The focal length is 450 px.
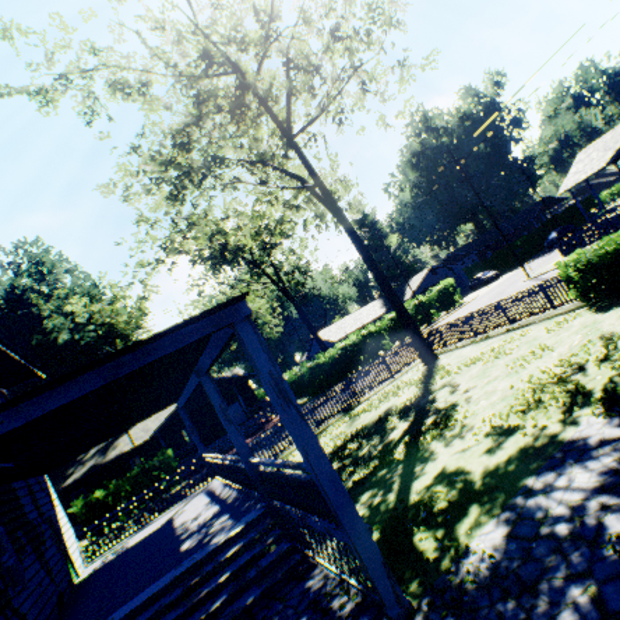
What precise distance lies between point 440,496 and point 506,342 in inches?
403

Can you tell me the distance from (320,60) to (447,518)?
17022 mm

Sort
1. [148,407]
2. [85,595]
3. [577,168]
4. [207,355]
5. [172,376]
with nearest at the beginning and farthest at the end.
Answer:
[207,355] < [172,376] < [85,595] < [148,407] < [577,168]

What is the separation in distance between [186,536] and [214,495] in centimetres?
363

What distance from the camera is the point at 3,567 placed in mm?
10533

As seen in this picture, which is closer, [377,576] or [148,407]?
[377,576]

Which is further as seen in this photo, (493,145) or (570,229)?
(493,145)

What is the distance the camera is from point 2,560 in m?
11.5

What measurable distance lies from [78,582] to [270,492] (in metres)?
9.04

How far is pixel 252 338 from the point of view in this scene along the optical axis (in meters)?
5.96

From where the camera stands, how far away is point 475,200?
73.2m

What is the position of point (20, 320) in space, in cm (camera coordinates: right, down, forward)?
(-3319, 88, 5648)

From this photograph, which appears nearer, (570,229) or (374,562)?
(374,562)

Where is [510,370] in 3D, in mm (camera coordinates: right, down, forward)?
(5977, 1778, 12818)

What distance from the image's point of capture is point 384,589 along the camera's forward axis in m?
5.63

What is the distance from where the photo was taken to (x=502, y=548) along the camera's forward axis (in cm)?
571

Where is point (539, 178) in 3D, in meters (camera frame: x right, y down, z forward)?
(39.90, -22.90, 71.79)

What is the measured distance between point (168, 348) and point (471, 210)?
7643cm

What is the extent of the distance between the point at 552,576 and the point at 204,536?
27.3 ft

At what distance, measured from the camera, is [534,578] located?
490cm

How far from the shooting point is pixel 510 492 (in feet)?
22.3

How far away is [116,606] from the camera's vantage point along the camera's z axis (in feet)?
32.4

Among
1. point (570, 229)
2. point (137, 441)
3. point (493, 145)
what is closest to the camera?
point (137, 441)
